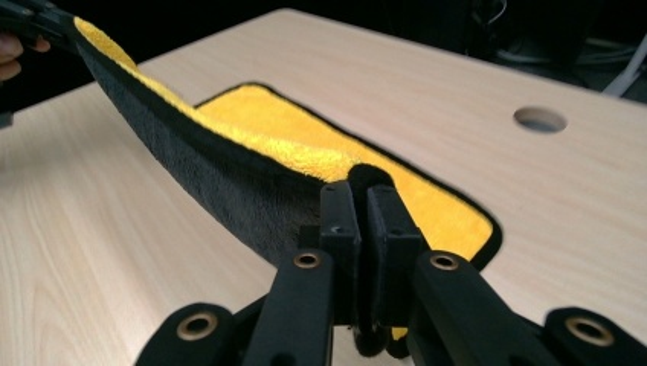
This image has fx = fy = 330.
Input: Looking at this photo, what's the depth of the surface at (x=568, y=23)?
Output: Approximately 1389 mm
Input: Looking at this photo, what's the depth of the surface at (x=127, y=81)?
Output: Approximately 229 mm
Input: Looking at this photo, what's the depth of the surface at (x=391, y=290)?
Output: Approximately 74 mm
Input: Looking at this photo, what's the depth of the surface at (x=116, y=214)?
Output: Approximately 312 mm
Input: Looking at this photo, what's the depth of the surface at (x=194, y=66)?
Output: Approximately 531 mm
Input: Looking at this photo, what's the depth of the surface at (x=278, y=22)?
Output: Approximately 632 mm
